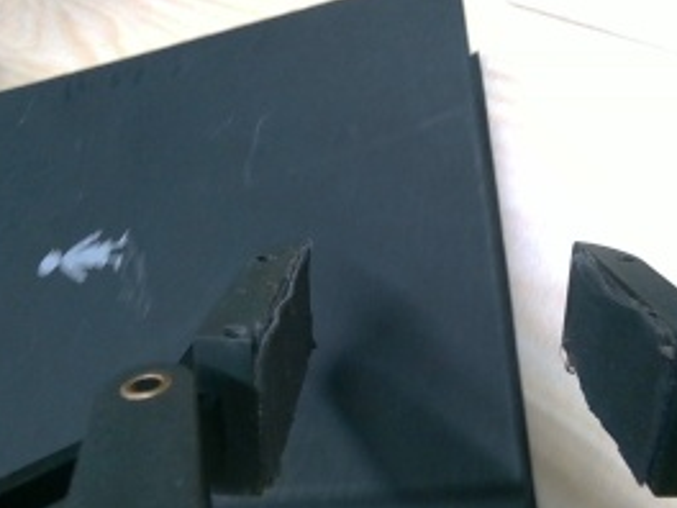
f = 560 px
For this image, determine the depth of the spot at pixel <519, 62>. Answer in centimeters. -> 17.8 centimeters
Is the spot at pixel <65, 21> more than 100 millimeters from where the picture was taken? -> Yes
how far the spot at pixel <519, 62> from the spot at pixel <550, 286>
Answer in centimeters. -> 8.0 centimeters
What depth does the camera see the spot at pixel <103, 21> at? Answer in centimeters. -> 27.8 centimeters
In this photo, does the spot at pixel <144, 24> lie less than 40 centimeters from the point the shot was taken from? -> Yes
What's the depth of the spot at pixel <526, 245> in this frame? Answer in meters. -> 0.149 meters
